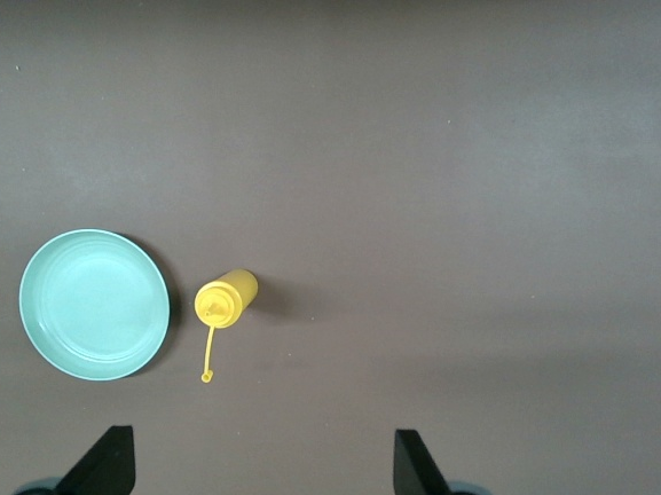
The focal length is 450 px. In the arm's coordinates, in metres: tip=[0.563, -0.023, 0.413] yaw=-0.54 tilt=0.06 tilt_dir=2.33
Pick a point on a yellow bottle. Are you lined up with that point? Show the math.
Yellow bottle: at (221, 300)
Going straight down, the gripper lands at: (304, 291)
Gap right in the picture ≈ -0.075 m
Gap up in the picture ≈ 0.011 m (measured parallel to the ground, though from here the point appears below the landing spot)
Picture right, in the arm's axes = (cos(yaw), sin(yaw)) = (cos(-0.54), sin(-0.54)) = (0.858, -0.514)
Picture up, in the arm's axes = (-sin(yaw), cos(yaw)) = (0.514, 0.858)
Move = gap right × picture right + gap up × picture up = -0.075 × (0.858, -0.514) + 0.011 × (0.514, 0.858) = (-0.059, 0.048) m
New position = tip + move = (0.563, -0.023) + (-0.059, 0.048) = (0.504, 0.025) m
Length of the move = √((-0.059)² + 0.048²) = 0.076 m
Lined up (within 0.02 m)? 0.076 ≥ 0.02, so no
